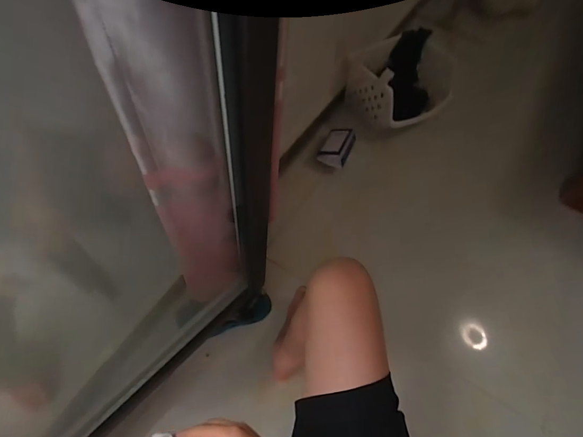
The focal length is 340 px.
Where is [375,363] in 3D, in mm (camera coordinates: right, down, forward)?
(107, 187, 446)

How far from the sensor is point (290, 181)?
104.9 cm

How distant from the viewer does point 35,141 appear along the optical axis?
584 mm

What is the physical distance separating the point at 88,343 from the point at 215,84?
0.726 metres

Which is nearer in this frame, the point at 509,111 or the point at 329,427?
the point at 329,427

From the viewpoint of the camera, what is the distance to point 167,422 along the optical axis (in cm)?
77.1

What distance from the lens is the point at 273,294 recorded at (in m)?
0.884

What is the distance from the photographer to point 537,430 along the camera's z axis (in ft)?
2.567

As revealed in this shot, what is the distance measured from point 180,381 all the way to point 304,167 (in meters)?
0.677

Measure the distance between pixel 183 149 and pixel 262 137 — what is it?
97mm

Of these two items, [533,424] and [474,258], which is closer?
[533,424]

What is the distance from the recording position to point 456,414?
0.997m

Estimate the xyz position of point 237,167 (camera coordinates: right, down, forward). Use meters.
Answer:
(-0.070, -0.065, 0.443)

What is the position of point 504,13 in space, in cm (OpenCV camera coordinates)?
(86.3, -83.1, 141.7)

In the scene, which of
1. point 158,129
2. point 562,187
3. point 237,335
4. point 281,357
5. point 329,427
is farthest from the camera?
point 562,187

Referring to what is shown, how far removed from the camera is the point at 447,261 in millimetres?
1181

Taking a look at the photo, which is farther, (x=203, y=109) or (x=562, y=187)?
(x=562, y=187)

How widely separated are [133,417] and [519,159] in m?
1.211

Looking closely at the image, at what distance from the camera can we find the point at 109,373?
0.709 m

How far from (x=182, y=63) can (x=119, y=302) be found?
2.261 ft

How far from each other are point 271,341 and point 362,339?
46.2 centimetres

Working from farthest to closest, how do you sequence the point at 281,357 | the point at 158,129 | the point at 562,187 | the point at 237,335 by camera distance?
the point at 562,187, the point at 237,335, the point at 281,357, the point at 158,129

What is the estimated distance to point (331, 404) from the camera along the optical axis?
46.9cm
